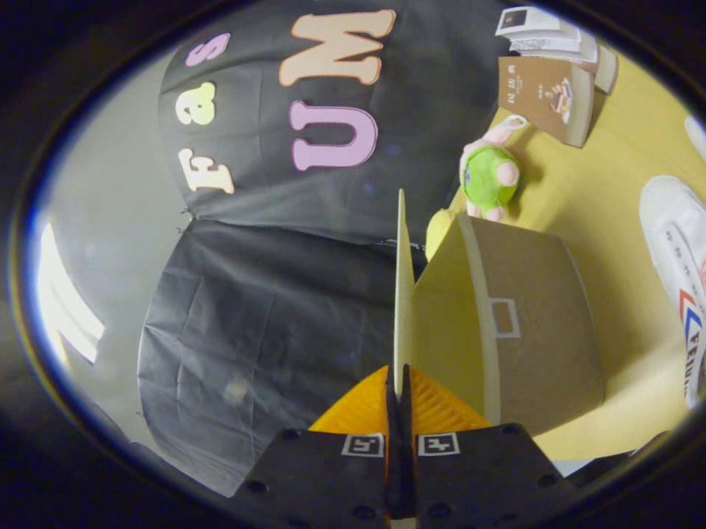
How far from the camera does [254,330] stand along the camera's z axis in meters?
0.879

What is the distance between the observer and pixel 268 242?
111.0 cm

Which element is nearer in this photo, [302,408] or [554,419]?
[554,419]

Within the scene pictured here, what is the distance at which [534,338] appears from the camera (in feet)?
0.495

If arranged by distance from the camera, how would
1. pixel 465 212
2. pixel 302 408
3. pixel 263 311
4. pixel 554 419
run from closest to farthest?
pixel 554 419
pixel 465 212
pixel 302 408
pixel 263 311

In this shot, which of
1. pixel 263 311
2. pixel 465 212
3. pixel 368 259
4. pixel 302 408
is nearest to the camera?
pixel 465 212

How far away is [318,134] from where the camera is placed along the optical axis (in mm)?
692

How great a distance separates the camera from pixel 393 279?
99.2 centimetres

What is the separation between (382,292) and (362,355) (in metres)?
0.301

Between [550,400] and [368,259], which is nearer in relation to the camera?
[550,400]

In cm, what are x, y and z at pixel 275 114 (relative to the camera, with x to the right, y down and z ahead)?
(-29.7, -57.3, 63.5)

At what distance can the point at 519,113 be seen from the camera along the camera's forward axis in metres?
0.277

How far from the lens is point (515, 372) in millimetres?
134

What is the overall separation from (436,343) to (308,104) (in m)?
0.813

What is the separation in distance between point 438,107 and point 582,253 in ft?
1.966

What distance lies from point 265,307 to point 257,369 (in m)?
0.287

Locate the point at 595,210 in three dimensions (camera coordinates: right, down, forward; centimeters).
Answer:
(28.9, -8.4, 17.5)

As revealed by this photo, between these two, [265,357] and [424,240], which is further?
[424,240]

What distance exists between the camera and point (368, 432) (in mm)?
74

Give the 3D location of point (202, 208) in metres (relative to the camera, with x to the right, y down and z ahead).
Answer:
(-0.869, -0.361, 1.136)

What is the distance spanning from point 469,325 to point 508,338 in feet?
0.695

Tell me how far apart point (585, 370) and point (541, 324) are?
0.087 meters

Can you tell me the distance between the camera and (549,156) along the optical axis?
252 mm
